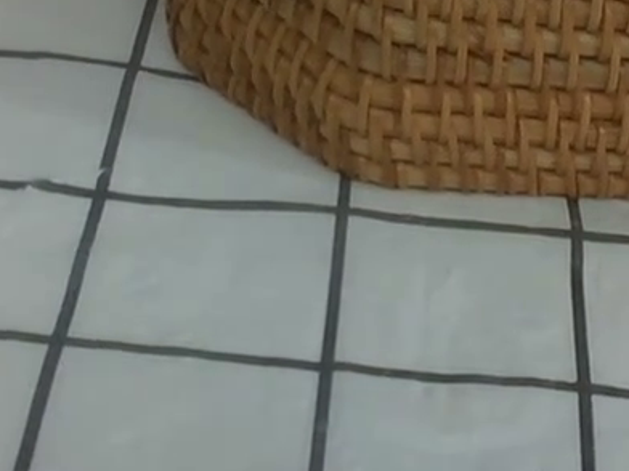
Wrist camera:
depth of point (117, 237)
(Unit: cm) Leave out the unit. 29.2
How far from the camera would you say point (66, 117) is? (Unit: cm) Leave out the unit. 31.6
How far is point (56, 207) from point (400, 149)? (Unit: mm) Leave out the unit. 70
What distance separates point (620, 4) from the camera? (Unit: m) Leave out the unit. 0.274
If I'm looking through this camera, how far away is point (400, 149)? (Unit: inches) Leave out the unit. 11.8
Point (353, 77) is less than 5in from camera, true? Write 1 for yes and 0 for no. 0
